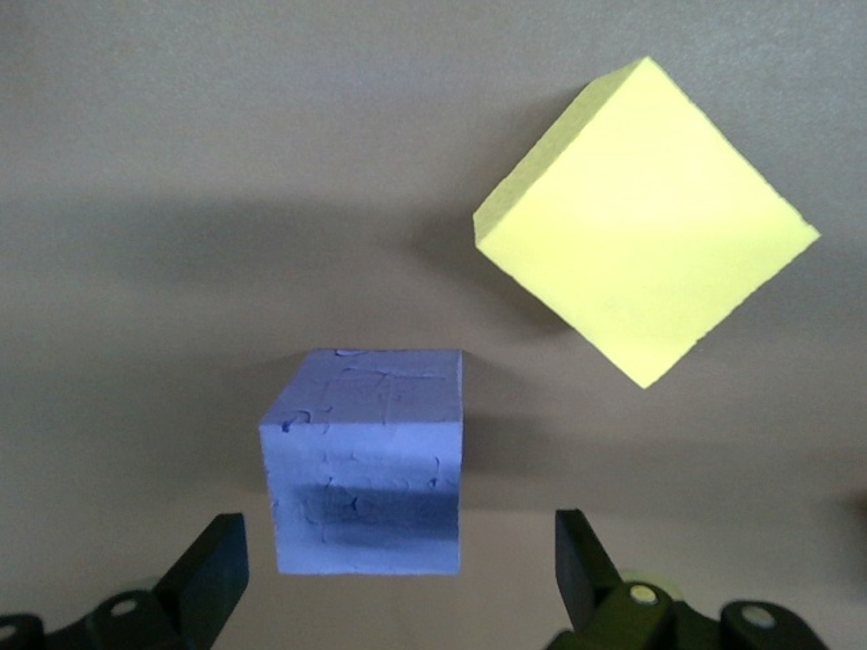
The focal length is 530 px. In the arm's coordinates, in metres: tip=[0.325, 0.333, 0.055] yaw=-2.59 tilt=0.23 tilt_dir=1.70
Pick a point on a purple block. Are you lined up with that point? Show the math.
Purple block: at (366, 461)
Where the gripper would land: (402, 517)
Offset right in the picture ≈ -0.009 m
Offset up in the picture ≈ 0.023 m
Picture right, in the arm's axes = (cos(yaw), sin(yaw)) = (cos(-2.59), sin(-2.59)) = (-0.852, -0.524)
Picture up, in the arm's axes = (-sin(yaw), cos(yaw)) = (0.524, -0.852)
Move = offset right · picture right + offset up · picture up = -0.009 · (-0.852, -0.524) + 0.023 · (0.524, -0.852) = (0.020, -0.015) m
Target = tip + move = (0.325, 0.333) + (0.020, -0.015) = (0.345, 0.318) m
Distance to move = √(0.020² + (-0.015)²) = 0.025 m
Lined up (within 0.02 m)? 0.025 ≥ 0.02, so no
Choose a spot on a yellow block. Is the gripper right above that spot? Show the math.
Yellow block: at (650, 224)
Where the gripper would land: (402, 517)
Offset right in the picture ≈ 0.065 m
Offset up in the picture ≈ 0.092 m
Picture right, in the arm's axes = (cos(yaw), sin(yaw)) = (cos(-2.59), sin(-2.59)) = (-0.852, -0.524)
Picture up, in the arm's axes = (-sin(yaw), cos(yaw)) = (0.524, -0.852)
Move = offset right · picture right + offset up · picture up = 0.065 · (-0.852, -0.524) + 0.092 · (0.524, -0.852) = (-0.007, -0.112) m
Target = tip + move = (0.325, 0.333) + (-0.007, -0.112) = (0.318, 0.221) m
Distance to move = √((-0.007)² + (-0.112)²) = 0.112 m
Lined up (within 0.02 m)? 0.112 ≥ 0.02, so no
